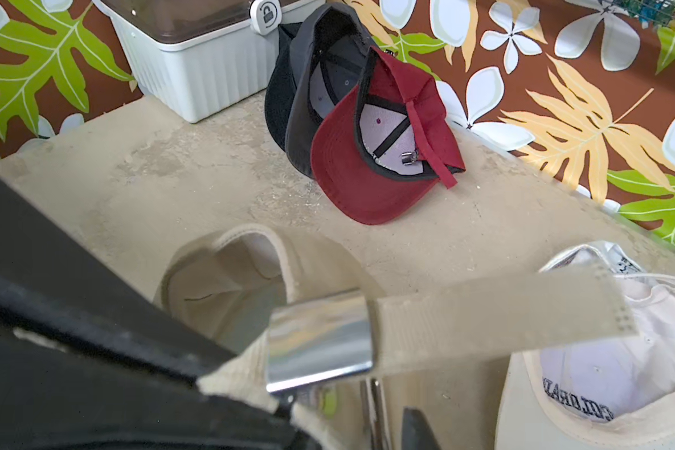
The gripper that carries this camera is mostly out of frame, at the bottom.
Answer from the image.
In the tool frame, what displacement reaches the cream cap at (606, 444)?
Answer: right by 8.9 inches, then down by 9.6 inches, then forward by 6.6 inches
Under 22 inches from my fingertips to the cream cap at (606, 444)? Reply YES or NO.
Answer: YES
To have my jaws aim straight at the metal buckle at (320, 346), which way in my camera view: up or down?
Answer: up
